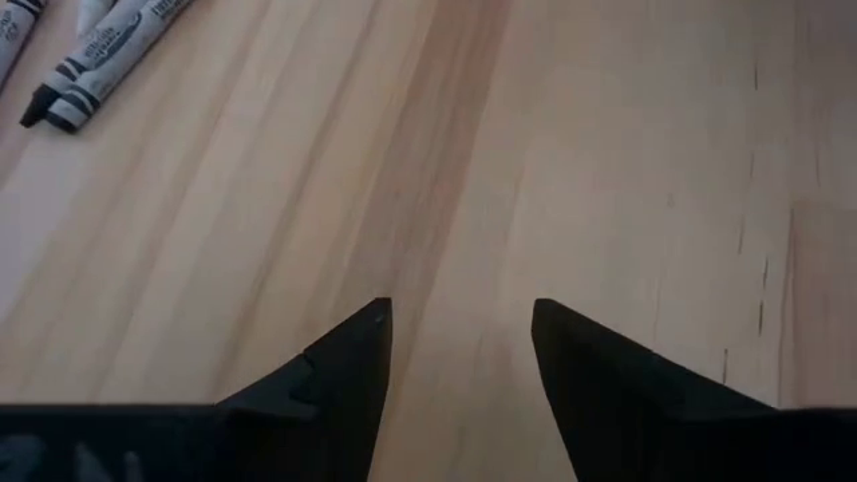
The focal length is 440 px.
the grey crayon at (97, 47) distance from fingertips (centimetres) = 15.5
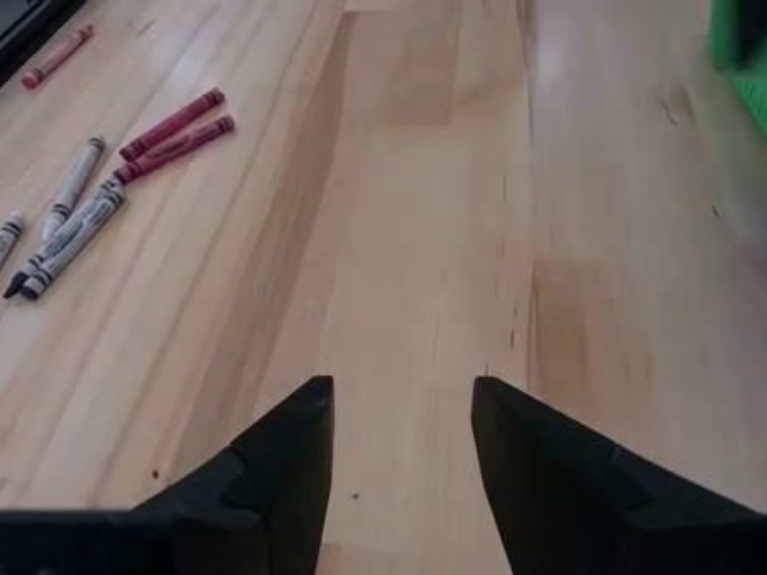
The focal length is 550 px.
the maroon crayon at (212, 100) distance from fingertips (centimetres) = 31.6
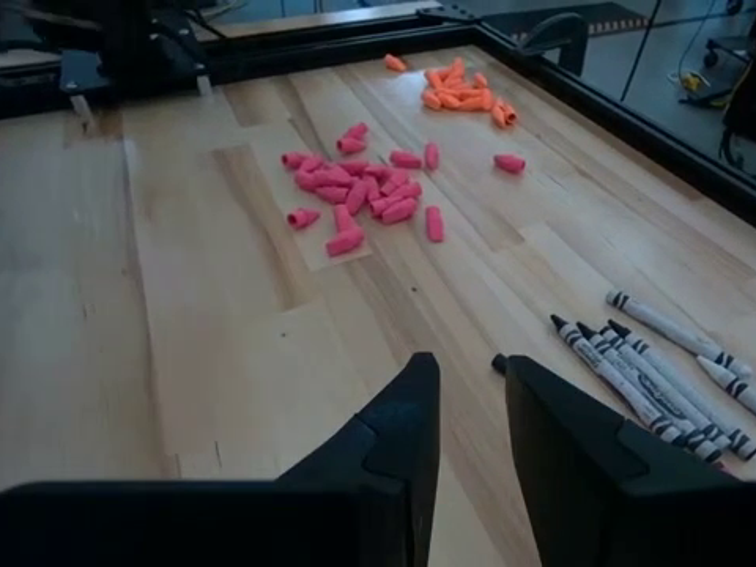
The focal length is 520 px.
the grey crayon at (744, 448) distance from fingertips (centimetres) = 18.1
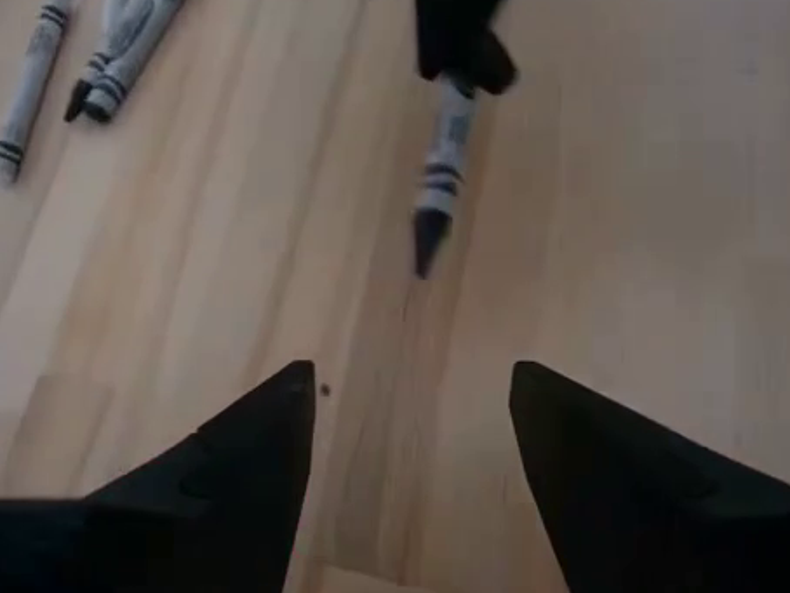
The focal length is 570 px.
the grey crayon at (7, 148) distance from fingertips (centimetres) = 17.1
